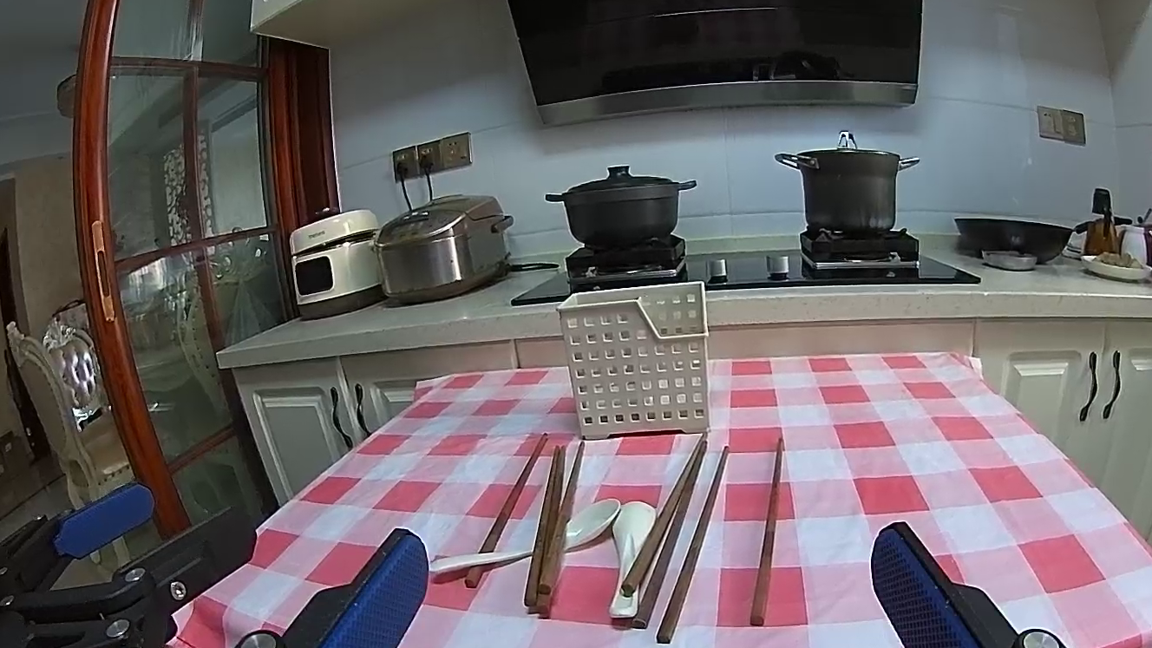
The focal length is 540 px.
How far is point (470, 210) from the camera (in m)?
1.072
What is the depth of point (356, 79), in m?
1.267
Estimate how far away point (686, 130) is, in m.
1.234
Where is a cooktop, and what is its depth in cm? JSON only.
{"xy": [765, 274], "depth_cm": 89.3}
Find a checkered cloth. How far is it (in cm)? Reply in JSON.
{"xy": [890, 439], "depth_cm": 50.2}
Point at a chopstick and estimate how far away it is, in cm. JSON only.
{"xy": [702, 525], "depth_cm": 40.7}
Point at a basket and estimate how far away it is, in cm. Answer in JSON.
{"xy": [635, 345], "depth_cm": 54.1}
